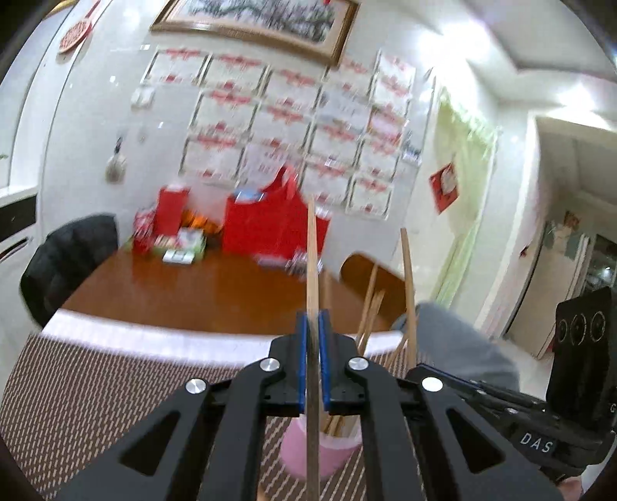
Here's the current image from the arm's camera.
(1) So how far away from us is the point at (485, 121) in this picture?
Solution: approx. 4.6ft
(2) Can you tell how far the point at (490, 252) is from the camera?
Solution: approx. 5.3ft
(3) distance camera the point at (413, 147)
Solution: approx. 4.0ft
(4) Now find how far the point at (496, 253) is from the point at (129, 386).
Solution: approx. 7.5ft
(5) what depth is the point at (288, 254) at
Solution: approx. 3.1ft
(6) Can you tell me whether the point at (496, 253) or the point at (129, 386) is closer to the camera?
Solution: the point at (129, 386)
